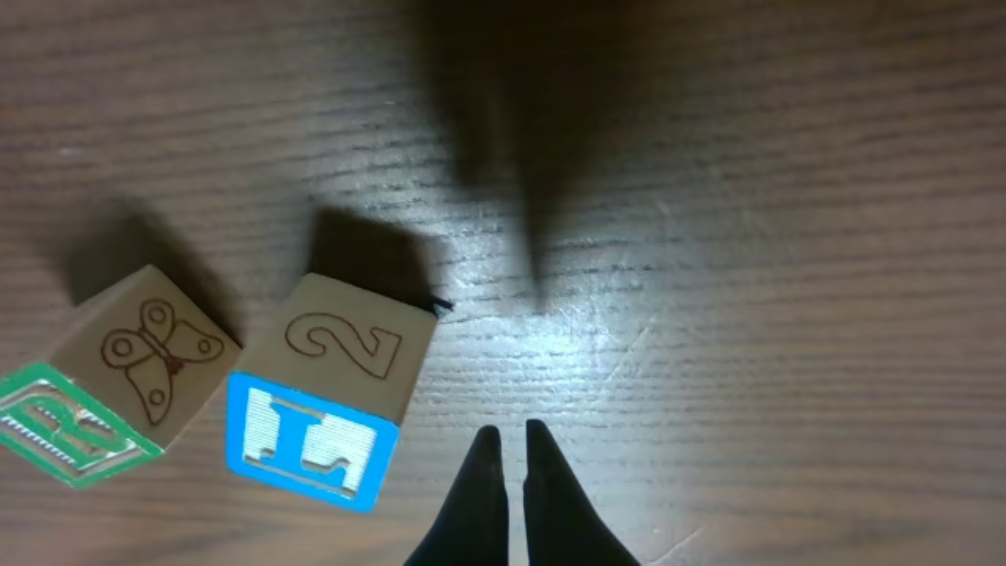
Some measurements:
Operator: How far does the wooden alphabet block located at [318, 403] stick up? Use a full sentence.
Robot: The wooden alphabet block located at [318, 403] rises 3.1 centimetres from the table.
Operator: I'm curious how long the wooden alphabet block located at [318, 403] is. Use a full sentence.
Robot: From one end to the other, the wooden alphabet block located at [318, 403] is roughly 4.1 centimetres.
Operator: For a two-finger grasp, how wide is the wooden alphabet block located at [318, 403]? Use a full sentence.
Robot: In reality, the wooden alphabet block located at [318, 403] is 2.9 centimetres wide.
